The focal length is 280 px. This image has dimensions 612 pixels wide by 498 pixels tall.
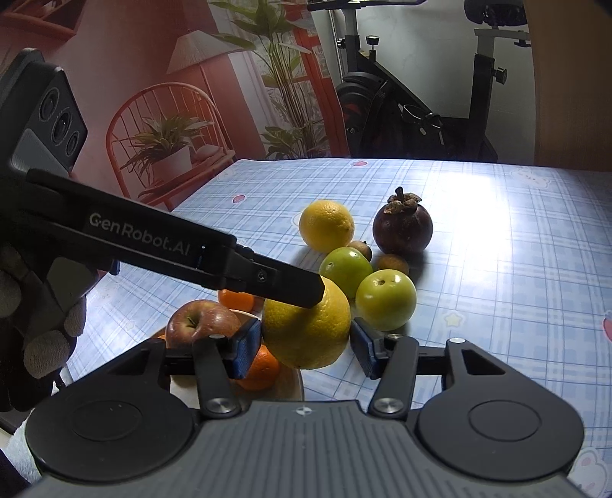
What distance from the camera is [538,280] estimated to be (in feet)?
0.63

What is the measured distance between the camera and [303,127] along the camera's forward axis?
1054mm

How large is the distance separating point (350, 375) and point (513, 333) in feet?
0.44

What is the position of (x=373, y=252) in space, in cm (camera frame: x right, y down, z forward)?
(7.3, -0.2, 29.2)

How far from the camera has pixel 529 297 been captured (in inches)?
7.30

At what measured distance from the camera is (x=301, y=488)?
3.4 cm

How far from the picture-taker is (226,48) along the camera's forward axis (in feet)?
2.52

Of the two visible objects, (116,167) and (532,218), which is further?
(116,167)

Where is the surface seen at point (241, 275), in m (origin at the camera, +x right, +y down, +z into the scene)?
(-0.024, 0.008, 0.110)

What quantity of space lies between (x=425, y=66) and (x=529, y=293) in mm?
1229

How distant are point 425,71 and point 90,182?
1394mm

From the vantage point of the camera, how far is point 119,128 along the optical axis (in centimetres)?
70.3

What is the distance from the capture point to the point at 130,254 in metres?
0.07

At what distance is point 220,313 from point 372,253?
0.540ft

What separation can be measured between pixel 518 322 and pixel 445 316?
6.4cm

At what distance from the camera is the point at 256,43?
81.0 cm

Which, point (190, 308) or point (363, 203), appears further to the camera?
point (363, 203)

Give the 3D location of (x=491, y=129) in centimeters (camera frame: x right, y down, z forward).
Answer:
(80.2, -53.0, 94.6)

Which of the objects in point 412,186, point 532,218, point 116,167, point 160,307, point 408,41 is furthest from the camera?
point 408,41

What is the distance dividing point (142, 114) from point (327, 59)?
0.84 metres

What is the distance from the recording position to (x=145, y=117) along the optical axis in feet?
2.42

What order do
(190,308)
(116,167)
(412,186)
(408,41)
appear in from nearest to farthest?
(190,308)
(412,186)
(116,167)
(408,41)

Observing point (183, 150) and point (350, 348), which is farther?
point (183, 150)
